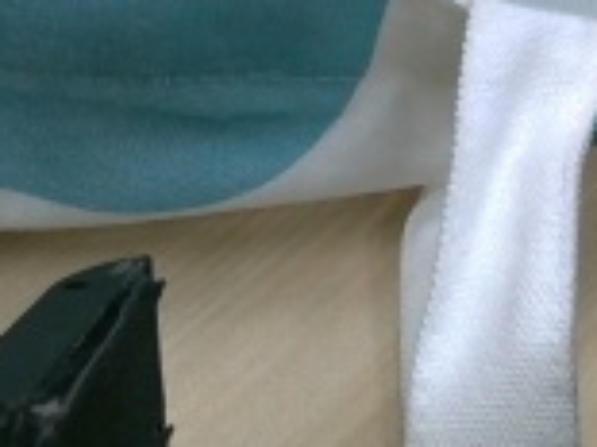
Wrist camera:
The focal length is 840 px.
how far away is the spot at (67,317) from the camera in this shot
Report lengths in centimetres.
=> Approx. 8.5 cm.
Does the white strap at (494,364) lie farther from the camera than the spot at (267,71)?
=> Nope.
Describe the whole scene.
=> A teal and white item lies across the top of a light tan surface with a wood-like grain, and a white woven band hangs down on the right. A dark, rough-edged object, likely part of the gripper, pokes in at the lower left.
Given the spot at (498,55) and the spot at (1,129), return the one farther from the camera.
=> The spot at (1,129).
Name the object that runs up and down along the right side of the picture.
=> It is a white woven fabric strap.
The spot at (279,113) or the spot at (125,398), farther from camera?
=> The spot at (279,113).
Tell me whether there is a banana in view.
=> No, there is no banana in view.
